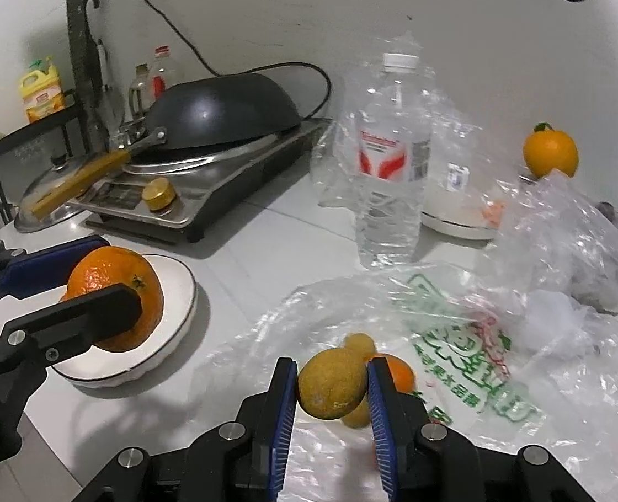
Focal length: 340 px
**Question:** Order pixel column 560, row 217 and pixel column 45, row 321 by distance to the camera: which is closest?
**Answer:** pixel column 45, row 321

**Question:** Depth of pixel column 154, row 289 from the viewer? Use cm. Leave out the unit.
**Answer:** 12.8

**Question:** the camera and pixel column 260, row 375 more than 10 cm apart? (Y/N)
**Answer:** Y

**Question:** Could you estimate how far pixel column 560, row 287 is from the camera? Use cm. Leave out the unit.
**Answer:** 22.2

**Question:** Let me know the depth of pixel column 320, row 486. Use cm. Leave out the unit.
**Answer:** 18.1

